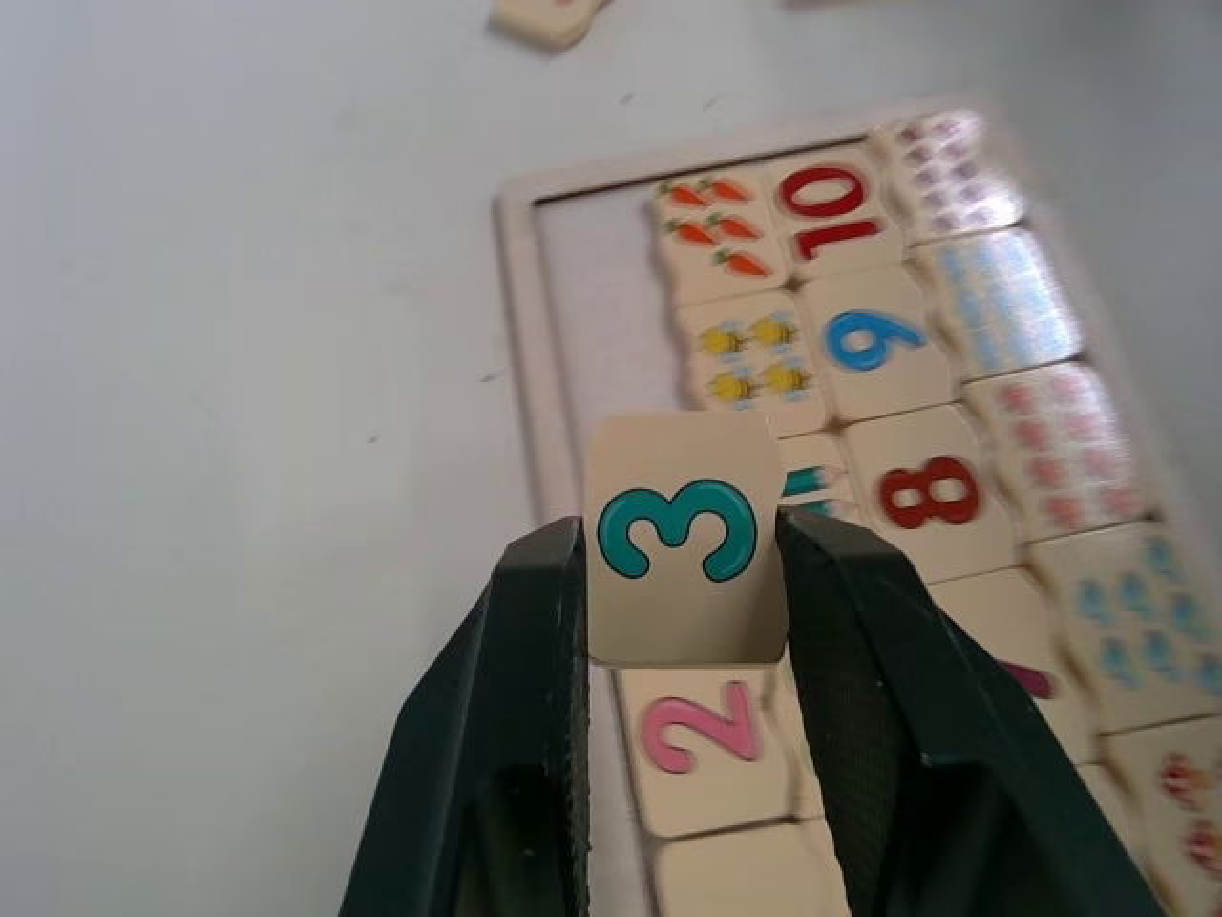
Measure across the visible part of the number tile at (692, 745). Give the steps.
Actual span ≈ 2.8 cm
Edges: (631, 756), (772, 731)
Span in pixels = √((772 - 631)² + (756 - 731)²) = 143 px
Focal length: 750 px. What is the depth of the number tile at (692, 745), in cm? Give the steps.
Distance = focal length × actual span / span in pixels = 750 × 2.8 / 143 = 14.7 cm
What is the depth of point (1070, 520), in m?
0.15
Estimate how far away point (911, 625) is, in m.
0.07
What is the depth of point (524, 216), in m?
0.19
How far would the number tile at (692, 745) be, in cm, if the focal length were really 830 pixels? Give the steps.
Distance = focal length × actual span / span in pixels = 830 × 2.8 / 143 = 16.3 cm
